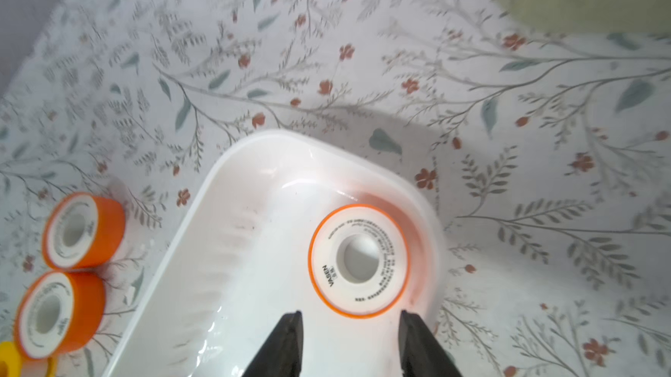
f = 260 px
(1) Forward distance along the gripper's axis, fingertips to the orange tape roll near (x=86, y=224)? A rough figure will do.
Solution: 15 centimeters
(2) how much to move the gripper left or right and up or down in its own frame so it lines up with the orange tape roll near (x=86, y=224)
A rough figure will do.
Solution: Left: 27 centimeters / down: 6 centimeters
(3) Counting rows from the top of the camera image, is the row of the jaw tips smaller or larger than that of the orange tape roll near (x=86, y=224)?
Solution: Larger
